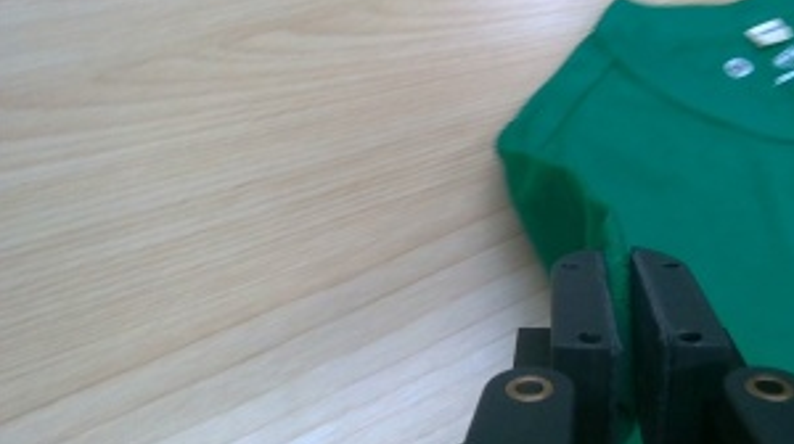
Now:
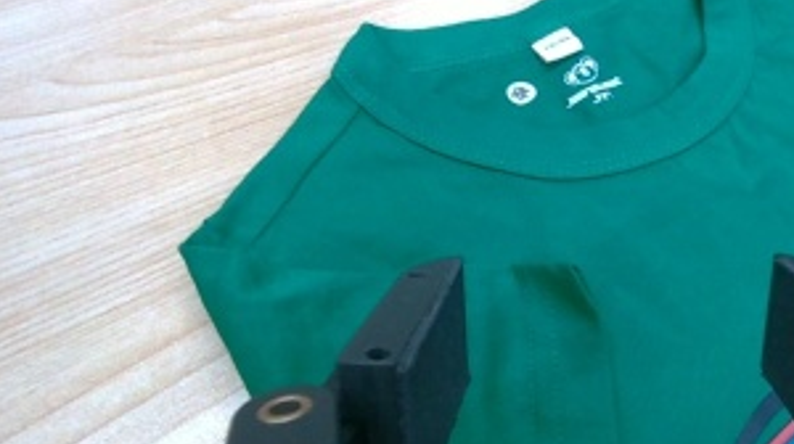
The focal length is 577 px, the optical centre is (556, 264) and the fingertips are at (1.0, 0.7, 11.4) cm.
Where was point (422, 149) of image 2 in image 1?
[663, 99]
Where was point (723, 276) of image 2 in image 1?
out of view
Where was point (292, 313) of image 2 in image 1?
[573, 207]
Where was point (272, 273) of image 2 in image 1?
[558, 173]
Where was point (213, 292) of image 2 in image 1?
[515, 181]
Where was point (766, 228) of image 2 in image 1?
out of view
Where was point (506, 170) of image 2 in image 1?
[731, 126]
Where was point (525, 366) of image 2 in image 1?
[752, 277]
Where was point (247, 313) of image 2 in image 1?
[540, 200]
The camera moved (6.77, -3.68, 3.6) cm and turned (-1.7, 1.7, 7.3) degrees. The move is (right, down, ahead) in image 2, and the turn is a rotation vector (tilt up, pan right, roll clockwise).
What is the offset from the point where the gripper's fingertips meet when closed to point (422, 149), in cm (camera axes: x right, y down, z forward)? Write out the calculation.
Same point in image 1: (663, 99)
Lens distortion: small
Without the rotation = (663, 99) rotated by (1.7, -1.7, -7.3) degrees = (623, 70)
Disparity in x = 623 - 422 = 201 px
Pixels from centre = 623 - 556 = 67 px
Depth = (focal length * move right - pixels from centre * move ahead) / disparity = (577 * 6.77 - 67 * 3.6) / 201 = (3906.29 - 241.2) / 201 = 3665.09 / 201 = 18.2 cm
Right of the camera = (x - centre x) * depth / focal length = (422 - 556) * 18.2 / 577 = -4.2 cm
Down from the camera = (y - centre y) * depth / focal length = (149 - 264) * 18.2 / 577 = -3.6 cm
Offset = (right, down, depth) - fingertips = (-4.2, -3.6, 18.2) - (1.0, 0.7, 11.4) = (-5.2, -4.3, 6.8) cm
Between the fingers? no
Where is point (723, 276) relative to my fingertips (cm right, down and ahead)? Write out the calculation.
Same point in image 1: out of view, so can't triangulate
Depth by eye: about 17.3 cm
Right of the camera = (x - centre x) * depth / focal length = (723 - 556) * 17.3 / 577 = 5.0 cm
Down from the camera = (y - centre y) * depth / focal length = (276 - 264) * 17.3 / 577 = 0.4 cm
Offset = (right, down, depth) - fingertips = (5.0, 0.4, 17.3) - (1.0, 0.7, 11.4) = (4.0, -0.3, 5.9) cm
Between the fingers? no
